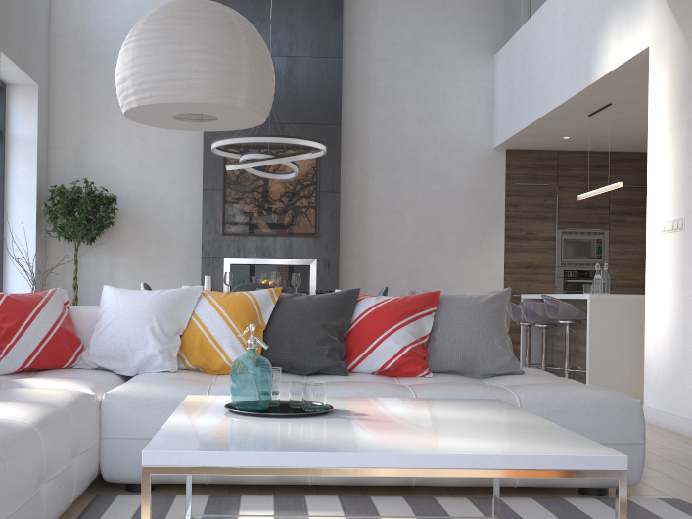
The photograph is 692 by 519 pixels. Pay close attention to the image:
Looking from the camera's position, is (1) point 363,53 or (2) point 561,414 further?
(1) point 363,53

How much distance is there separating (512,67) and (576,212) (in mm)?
1884

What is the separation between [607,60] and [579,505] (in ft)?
14.1

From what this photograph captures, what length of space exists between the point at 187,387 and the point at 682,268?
3359mm

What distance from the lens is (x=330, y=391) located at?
346 cm

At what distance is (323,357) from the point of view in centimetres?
396

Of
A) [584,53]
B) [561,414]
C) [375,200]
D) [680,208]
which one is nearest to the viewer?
[561,414]

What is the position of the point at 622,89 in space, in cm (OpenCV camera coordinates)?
(222, -136, 720)

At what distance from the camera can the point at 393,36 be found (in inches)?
393

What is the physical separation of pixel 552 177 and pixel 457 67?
1.65 m

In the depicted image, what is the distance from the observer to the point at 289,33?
9545 millimetres

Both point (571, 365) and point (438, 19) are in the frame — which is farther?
point (438, 19)

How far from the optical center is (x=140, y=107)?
3101 millimetres

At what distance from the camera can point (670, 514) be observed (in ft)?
10.6

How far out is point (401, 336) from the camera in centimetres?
404

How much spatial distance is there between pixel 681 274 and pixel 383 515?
10.2 ft

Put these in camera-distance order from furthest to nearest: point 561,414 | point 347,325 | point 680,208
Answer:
1. point 680,208
2. point 347,325
3. point 561,414

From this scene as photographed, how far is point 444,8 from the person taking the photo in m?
10.0

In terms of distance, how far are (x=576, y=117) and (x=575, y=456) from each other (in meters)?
6.78

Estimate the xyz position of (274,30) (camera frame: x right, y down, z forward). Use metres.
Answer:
(-0.78, -2.48, 9.53)

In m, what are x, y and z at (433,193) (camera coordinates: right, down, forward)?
(0.98, -0.74, 9.94)

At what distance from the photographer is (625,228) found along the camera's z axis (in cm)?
1012

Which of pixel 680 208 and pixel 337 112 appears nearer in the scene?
pixel 680 208
